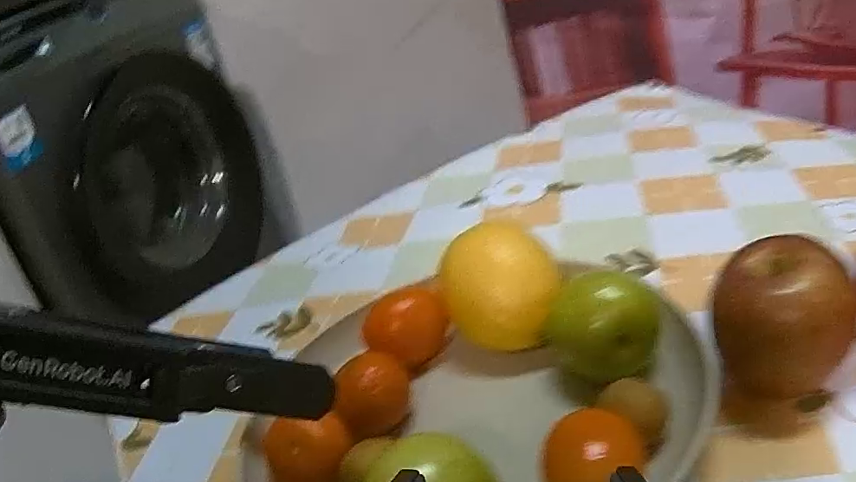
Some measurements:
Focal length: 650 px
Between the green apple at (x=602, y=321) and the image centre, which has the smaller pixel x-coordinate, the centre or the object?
The centre
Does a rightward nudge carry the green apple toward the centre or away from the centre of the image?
Away from the centre
